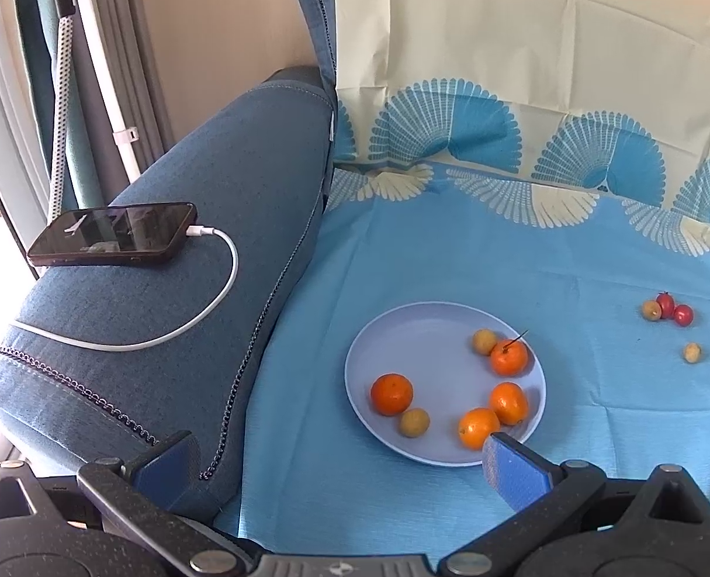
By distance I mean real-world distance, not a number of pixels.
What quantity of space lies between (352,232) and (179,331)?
357 millimetres

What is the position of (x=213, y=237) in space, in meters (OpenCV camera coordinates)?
(-0.123, -0.046, 0.363)

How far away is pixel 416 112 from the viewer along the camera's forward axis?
679 millimetres

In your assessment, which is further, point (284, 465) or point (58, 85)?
point (58, 85)

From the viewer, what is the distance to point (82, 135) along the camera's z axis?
703mm

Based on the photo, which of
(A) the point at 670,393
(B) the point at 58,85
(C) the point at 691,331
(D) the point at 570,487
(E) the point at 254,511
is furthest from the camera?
(B) the point at 58,85

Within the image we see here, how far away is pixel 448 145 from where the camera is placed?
70.4 cm

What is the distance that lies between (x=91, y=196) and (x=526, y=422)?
876 mm

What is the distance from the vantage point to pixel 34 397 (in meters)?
0.223

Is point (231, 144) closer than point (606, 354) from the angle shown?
No

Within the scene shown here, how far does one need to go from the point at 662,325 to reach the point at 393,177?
0.486 m

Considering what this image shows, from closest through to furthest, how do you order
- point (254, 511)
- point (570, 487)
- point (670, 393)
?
point (570, 487), point (254, 511), point (670, 393)

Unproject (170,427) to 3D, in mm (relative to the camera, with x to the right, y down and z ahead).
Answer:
(-131, 96, 277)

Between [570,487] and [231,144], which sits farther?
[231,144]

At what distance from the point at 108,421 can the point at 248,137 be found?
0.406 meters

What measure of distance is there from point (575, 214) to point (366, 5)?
0.490m

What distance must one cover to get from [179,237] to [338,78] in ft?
1.592

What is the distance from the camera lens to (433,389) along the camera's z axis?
414 mm

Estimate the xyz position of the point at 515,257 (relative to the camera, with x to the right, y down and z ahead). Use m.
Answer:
(0.225, -0.046, 0.581)

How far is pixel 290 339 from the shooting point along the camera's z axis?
0.442 metres

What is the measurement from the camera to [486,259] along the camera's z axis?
57.7 cm

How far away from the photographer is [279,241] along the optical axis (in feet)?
1.607

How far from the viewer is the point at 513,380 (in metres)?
0.418
